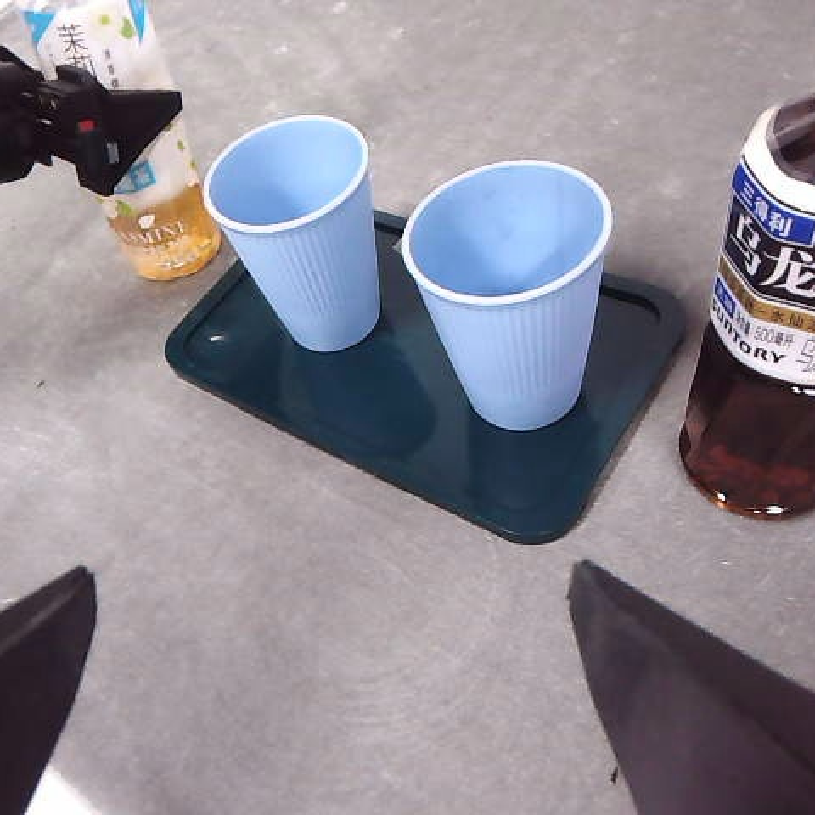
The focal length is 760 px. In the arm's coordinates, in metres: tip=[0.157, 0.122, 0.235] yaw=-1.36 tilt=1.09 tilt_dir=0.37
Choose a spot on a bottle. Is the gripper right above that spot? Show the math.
Bottle: at (773, 416)
Going straight down, the gripper lands: below the image
Gap right in the image ≈ 0.120 m
Gap up in the image ≈ 0.117 m
Image right, in the arm's axes = (cos(yaw), sin(yaw)) = (cos(-1.36), sin(-1.36)) = (0.209, -0.978)
Image up, in the arm's axes = (-sin(yaw), cos(yaw)) = (0.978, 0.209)
Move = gap right × image right + gap up × image up = 0.120 × (0.209, -0.978) + 0.117 × (0.978, 0.209) = (0.140, -0.093) m
Goal = tip + move = (0.157, 0.122) + (0.140, -0.093) = (0.297, 0.029) m
Distance to move = √(0.140² + (-0.093)²) = 0.168 m
Lined up (within 0.02 m)? 0.168 ≥ 0.02, so no
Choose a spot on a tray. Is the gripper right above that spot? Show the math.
Tray: at (381, 403)
Going straight down, the gripper lands: below the image
Gap right in the image ≈ -0.035 m
Gap up in the image ≈ 0.206 m
Image right, in the arm's axes = (cos(yaw), sin(yaw)) = (cos(-1.36), sin(-1.36)) = (0.209, -0.978)
Image up, in the arm's axes = (-sin(yaw), cos(yaw)) = (0.978, 0.209)
Move = gap right × image right + gap up × image up = -0.035 × (0.209, -0.978) + 0.206 × (0.978, 0.209) = (0.194, 0.077) m
Goal = tip + move = (0.157, 0.122) + (0.194, 0.077) = (0.351, 0.199) m
Distance to move = √(0.194² + 0.077²) = 0.209 m
Lined up (within 0.02 m)? 0.209 ≥ 0.02, so no
